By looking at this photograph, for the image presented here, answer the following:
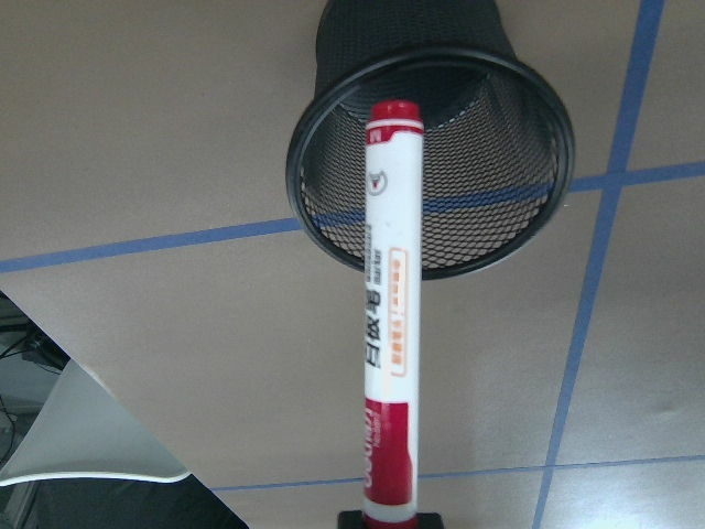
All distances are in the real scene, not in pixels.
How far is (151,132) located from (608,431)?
0.489 meters

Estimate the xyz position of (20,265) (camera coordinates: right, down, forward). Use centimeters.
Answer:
(-23.1, -0.1, 35.4)

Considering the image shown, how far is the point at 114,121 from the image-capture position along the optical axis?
269 millimetres

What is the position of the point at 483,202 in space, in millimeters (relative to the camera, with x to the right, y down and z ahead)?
(53, -26, 209)

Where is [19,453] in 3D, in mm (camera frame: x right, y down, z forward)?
(-627, 352, 957)

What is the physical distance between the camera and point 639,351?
405 millimetres

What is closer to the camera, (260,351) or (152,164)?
(152,164)

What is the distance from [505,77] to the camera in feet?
0.458

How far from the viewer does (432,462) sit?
574mm

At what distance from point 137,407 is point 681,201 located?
1.587 feet

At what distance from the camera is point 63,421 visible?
1.002 metres

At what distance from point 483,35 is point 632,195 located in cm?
18.3

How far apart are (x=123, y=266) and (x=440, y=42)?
288mm

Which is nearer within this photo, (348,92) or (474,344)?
(348,92)

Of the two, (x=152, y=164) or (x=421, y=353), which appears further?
(x=421, y=353)

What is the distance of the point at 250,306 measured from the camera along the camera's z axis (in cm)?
37.9

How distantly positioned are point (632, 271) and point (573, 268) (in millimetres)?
40

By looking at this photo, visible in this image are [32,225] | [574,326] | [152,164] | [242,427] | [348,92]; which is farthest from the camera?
[242,427]

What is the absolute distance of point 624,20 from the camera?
8.77 inches

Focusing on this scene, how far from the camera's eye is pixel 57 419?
101.5 cm

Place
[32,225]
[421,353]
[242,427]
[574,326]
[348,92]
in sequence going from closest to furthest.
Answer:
1. [348,92]
2. [32,225]
3. [574,326]
4. [421,353]
5. [242,427]

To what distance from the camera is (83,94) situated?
0.258 m

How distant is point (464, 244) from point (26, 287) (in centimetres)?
33.0
